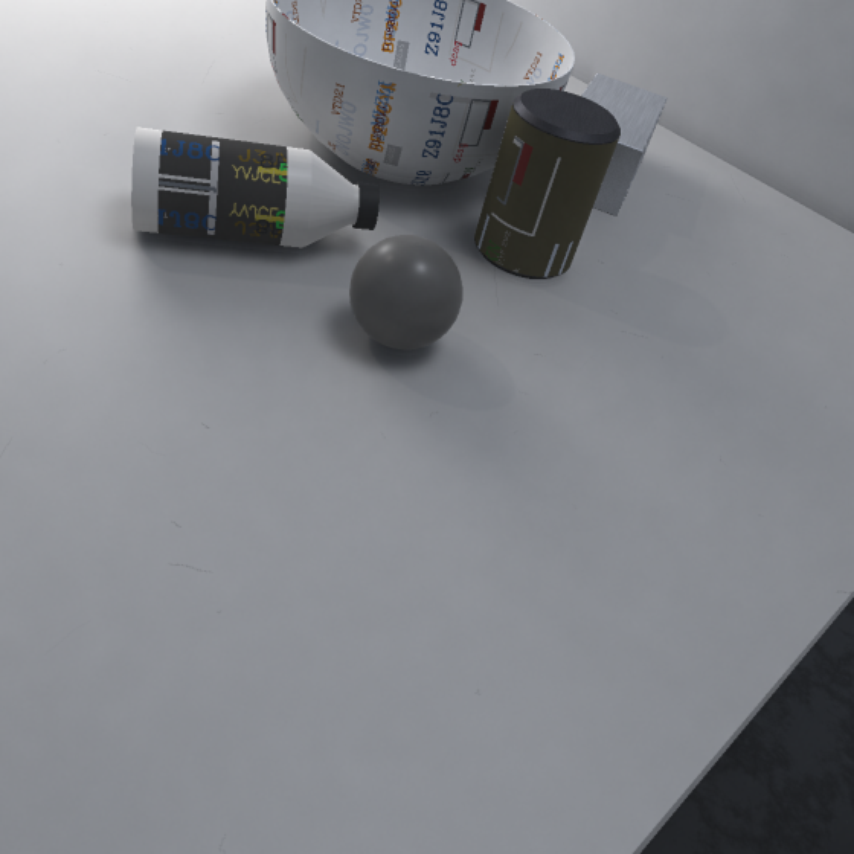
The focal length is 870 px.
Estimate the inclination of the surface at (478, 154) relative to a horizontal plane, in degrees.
Approx. 63°.
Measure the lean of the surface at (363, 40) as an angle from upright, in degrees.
Approx. 28°.
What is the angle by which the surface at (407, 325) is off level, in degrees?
Approx. 90°.
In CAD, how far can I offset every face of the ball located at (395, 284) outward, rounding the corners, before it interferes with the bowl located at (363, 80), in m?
Approx. 0.117 meters.
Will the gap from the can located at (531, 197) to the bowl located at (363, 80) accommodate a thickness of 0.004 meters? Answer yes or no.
Yes.
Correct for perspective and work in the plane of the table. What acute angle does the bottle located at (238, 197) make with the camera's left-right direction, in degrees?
Approx. 9°.
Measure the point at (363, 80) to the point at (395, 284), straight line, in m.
Approx. 0.181 meters.
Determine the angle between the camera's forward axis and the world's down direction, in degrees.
Approx. 49°.
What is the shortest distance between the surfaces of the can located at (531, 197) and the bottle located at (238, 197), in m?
Approx. 0.081 meters.
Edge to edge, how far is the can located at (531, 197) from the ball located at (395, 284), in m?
Approx. 0.089 meters.
